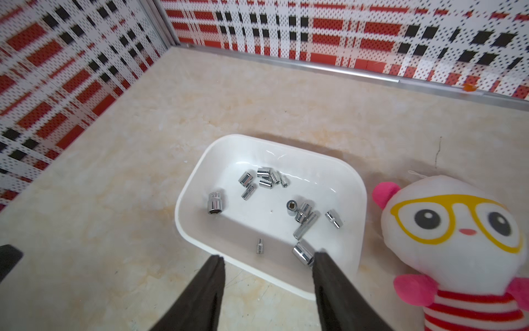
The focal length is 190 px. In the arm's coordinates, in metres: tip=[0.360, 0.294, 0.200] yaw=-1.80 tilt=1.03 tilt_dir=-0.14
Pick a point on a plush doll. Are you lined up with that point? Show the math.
Plush doll: at (452, 226)
Where the gripper would land if lowered straight down: (282, 278)
Error right in the image ≈ 0.176 m
Error up in the image ≈ 0.042 m
Image right, in the arm's axes = (cos(yaw), sin(yaw)) = (cos(-1.80), sin(-1.80)) = (-0.227, -0.974)
Image up, in the arm's axes = (-sin(yaw), cos(yaw)) = (0.974, -0.227)
Move = error right × image right + error up × image up = 0.176 × (-0.227, -0.974) + 0.042 × (0.974, -0.227) = (0.001, -0.181) m
New position = tip + move = (0.360, 0.294) + (0.001, -0.181) = (0.361, 0.113) m
Length of the move = √(0.001² + (-0.181)²) = 0.181 m
Lined up (within 0.02 m)? 0.181 ≥ 0.02, so no
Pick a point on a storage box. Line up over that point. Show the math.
Storage box: at (186, 197)
Where the gripper would land if lowered straight down: (282, 278)
Error right in the image ≈ -0.143 m
Error up in the image ≈ 0.098 m
Image right, in the arm's axes = (cos(yaw), sin(yaw)) = (cos(-1.80), sin(-1.80)) = (-0.227, -0.974)
Image up, in the arm's axes = (-sin(yaw), cos(yaw)) = (0.974, -0.227)
Move = error right × image right + error up × image up = -0.143 × (-0.227, -0.974) + 0.098 × (0.974, -0.227) = (0.128, 0.117) m
New position = tip + move = (0.360, 0.294) + (0.128, 0.117) = (0.488, 0.411) m
Length of the move = √(0.128² + 0.117²) = 0.173 m
Already lined up (within 0.02 m)? 0.173 ≥ 0.02, so no
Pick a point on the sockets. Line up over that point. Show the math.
Sockets: at (303, 213)
Where the gripper would land if lowered straight down: (282, 278)
Error right in the image ≈ 0.033 m
Error up in the image ≈ 0.084 m
Image right, in the arm's axes = (cos(yaw), sin(yaw)) = (cos(-1.80), sin(-1.80)) = (-0.227, -0.974)
Image up, in the arm's axes = (-sin(yaw), cos(yaw)) = (0.974, -0.227)
Move = error right × image right + error up × image up = 0.033 × (-0.227, -0.974) + 0.084 × (0.974, -0.227) = (0.074, -0.051) m
New position = tip + move = (0.360, 0.294) + (0.074, -0.051) = (0.434, 0.243) m
Length of the move = √(0.074² + (-0.051)²) = 0.090 m
Already lined up (within 0.02 m)? 0.090 ≥ 0.02, so no
